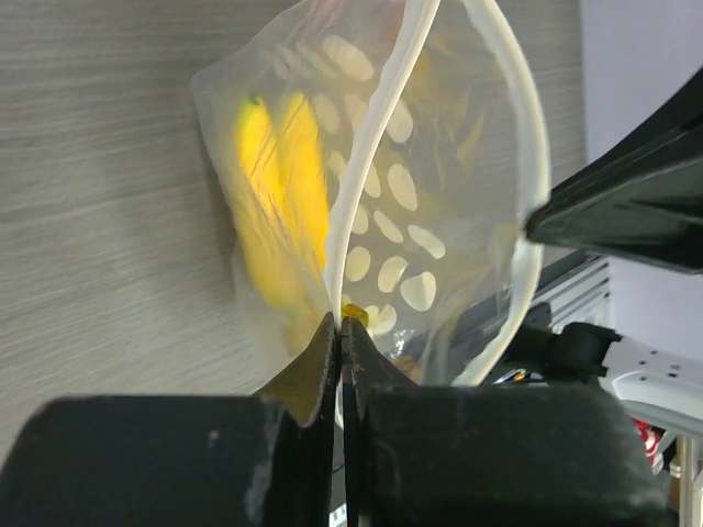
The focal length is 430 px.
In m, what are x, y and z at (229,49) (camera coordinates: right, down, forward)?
(-0.104, -0.181, 0.359)

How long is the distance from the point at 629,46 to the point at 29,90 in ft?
2.559

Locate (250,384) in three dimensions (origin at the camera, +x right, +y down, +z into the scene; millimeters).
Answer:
(-95, 111, 403)

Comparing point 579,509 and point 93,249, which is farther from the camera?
point 93,249

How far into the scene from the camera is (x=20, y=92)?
283 millimetres

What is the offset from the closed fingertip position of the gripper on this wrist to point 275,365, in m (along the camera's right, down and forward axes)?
(-0.071, 0.077, 0.266)

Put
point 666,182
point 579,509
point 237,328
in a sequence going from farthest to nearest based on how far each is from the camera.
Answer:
point 237,328 → point 666,182 → point 579,509

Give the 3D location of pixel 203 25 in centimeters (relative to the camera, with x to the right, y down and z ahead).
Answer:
(-12.0, -19.4, 34.5)

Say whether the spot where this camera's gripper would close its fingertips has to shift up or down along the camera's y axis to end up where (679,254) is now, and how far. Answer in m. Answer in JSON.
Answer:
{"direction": "up", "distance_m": 0.023}

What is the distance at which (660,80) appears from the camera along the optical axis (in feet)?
2.103

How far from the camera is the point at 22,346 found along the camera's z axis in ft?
0.978

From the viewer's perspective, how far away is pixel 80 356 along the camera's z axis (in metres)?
0.319

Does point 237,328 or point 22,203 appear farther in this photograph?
point 237,328

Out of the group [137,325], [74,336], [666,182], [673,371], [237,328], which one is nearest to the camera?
[666,182]

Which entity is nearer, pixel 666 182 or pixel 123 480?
pixel 123 480

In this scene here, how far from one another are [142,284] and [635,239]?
32.8 cm

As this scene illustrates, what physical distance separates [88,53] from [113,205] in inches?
4.25

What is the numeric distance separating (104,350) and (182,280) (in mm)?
78

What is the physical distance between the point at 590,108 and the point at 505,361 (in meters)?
0.455

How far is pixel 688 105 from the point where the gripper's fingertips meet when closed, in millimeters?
153

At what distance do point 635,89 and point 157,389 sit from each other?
0.780 metres

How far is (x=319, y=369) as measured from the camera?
0.093 metres

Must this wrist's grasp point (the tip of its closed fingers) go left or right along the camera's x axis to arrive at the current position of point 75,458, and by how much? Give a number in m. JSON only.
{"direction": "left", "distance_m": 0.016}

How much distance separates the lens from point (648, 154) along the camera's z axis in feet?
0.529

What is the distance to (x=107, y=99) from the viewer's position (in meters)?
0.312

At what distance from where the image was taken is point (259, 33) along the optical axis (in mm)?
372

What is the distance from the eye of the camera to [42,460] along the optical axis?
0.030 meters
